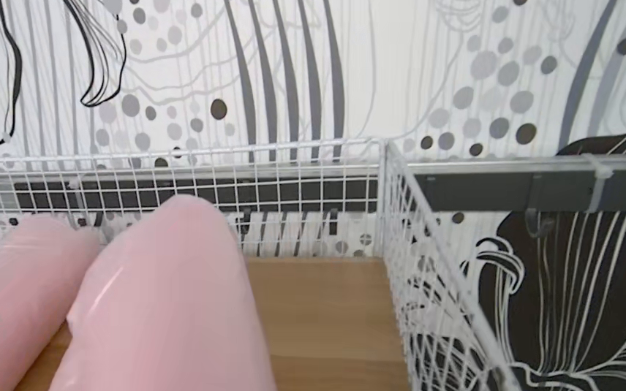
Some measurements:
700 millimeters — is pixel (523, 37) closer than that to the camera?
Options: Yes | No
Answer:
Yes
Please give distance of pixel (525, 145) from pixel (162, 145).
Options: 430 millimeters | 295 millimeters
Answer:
295 millimeters
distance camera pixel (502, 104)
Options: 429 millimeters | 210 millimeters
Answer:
429 millimeters
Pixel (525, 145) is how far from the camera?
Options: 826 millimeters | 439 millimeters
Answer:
439 millimeters
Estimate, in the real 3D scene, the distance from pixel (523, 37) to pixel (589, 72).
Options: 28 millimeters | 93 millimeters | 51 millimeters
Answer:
51 millimeters
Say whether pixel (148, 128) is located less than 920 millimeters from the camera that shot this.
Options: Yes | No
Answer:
Yes
